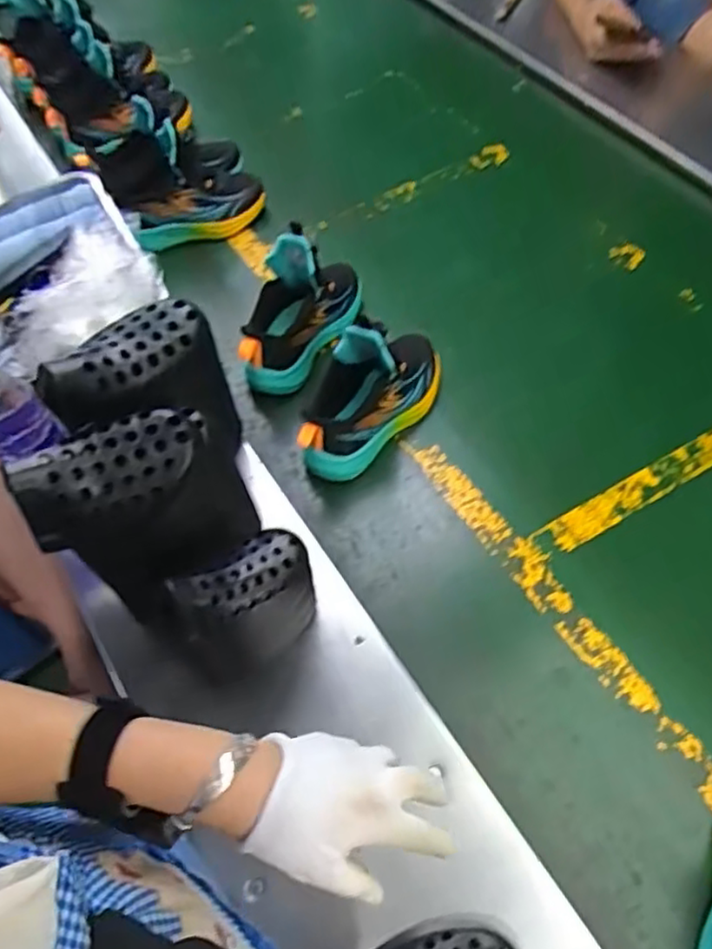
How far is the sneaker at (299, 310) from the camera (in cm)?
82.0
